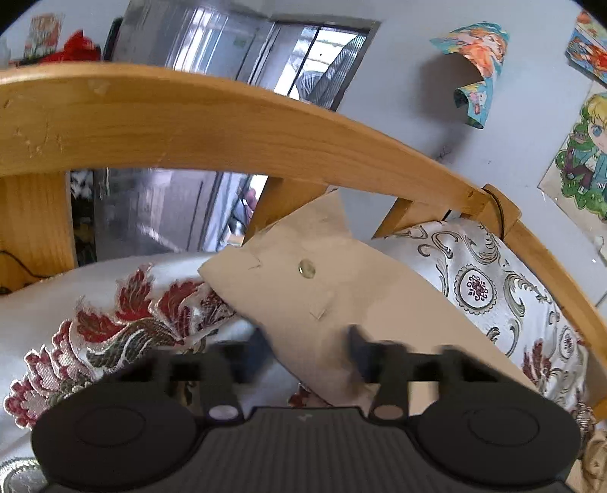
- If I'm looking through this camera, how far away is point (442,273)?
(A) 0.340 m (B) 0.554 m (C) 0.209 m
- A
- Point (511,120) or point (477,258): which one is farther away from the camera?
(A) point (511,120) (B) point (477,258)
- A
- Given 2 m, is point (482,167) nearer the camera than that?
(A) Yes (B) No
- A
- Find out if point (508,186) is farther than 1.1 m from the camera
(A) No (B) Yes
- A
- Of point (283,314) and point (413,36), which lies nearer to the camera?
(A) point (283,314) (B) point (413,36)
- A
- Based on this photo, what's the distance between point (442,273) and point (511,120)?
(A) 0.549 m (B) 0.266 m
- A
